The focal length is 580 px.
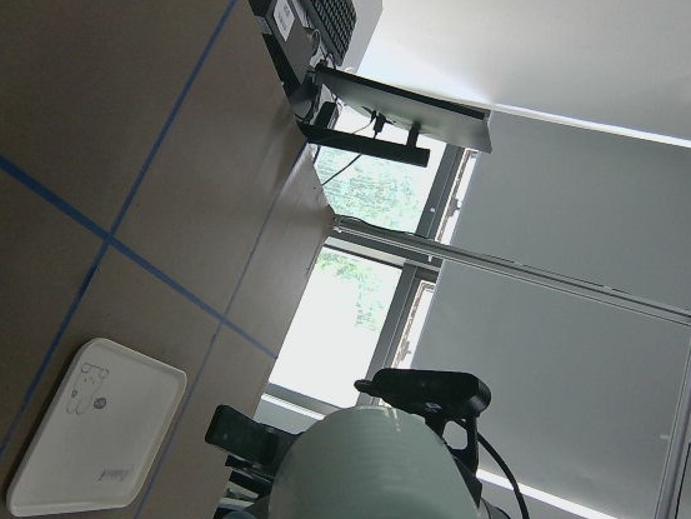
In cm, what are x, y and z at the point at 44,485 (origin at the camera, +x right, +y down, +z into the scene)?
(-36.7, 27.6, 70.0)

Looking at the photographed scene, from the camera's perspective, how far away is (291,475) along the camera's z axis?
179mm

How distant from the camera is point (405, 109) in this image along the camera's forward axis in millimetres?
1116

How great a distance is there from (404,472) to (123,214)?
24.45 inches

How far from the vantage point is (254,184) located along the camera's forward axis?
102.0cm

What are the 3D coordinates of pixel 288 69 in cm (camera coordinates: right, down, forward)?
(-11.1, -36.8, 112.9)

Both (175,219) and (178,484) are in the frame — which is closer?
(175,219)

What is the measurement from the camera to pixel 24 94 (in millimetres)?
522

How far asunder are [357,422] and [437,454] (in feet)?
0.089

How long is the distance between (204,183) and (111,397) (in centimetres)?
32.7

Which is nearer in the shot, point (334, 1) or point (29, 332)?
point (29, 332)

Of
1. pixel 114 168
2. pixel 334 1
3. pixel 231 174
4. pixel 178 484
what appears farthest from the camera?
pixel 334 1

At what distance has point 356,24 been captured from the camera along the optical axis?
5.223ft

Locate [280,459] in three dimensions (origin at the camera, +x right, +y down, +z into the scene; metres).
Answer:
(-0.038, 0.117, 0.338)

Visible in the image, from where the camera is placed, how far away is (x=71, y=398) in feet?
2.308

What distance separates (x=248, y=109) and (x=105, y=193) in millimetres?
330

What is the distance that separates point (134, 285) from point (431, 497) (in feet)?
2.245

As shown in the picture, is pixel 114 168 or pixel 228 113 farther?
pixel 228 113

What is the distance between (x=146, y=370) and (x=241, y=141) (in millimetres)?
383

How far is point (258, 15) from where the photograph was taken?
980 millimetres

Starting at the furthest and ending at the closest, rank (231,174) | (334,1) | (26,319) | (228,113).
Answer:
(334,1) > (231,174) > (228,113) > (26,319)

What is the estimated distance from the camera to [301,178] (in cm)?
122.5

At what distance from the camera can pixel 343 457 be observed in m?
0.170
